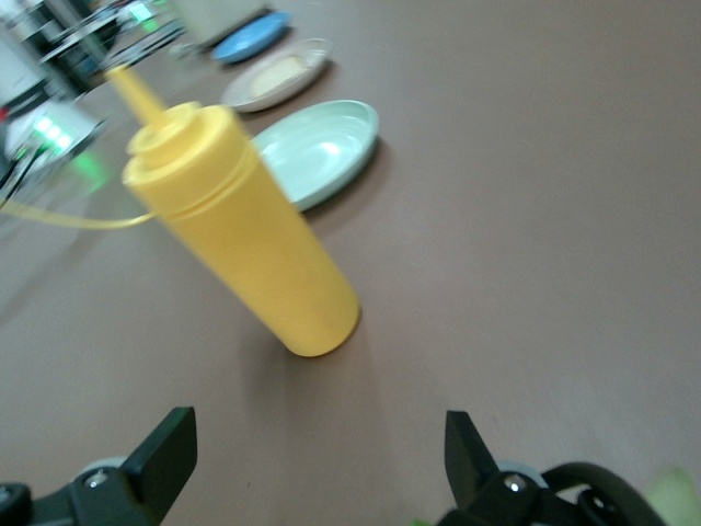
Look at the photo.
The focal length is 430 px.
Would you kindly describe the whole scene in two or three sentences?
A yellow squeeze bottle with a pointed nozzle stands on a smooth brownish-grey table, with a pale green dish, a whitish dish and a blue dish behind it. Black gripper fingers reach in from the bottom of the view. In the blurry upper left there is some equipment with glowing green lights and a yellow cable.
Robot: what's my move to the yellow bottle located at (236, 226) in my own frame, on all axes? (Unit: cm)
4.9 cm to the left, 7.3 cm up, 6.4 cm forward
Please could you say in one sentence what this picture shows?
The picture shows a robot gripper's view of a yellow squeeze bottle and several dishes on a brownish-grey table.
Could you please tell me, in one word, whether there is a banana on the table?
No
